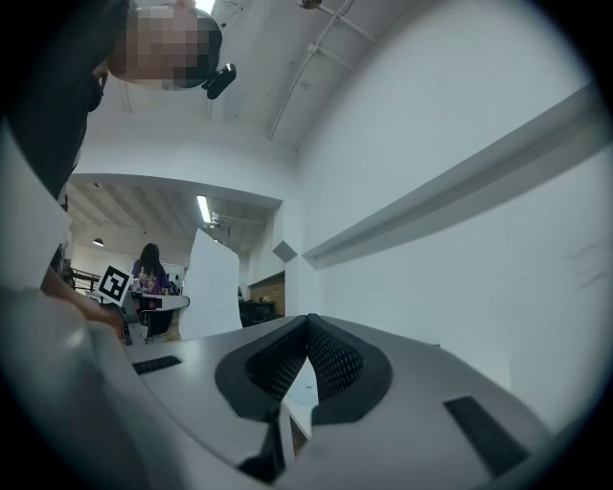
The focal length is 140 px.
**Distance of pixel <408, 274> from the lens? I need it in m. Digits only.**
0.619

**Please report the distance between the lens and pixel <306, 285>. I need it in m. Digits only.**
1.289

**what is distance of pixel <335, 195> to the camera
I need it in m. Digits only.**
0.981

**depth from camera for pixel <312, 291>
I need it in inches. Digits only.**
51.0

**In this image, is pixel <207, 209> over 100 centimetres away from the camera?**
yep

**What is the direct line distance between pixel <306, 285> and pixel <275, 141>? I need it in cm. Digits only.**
195.6

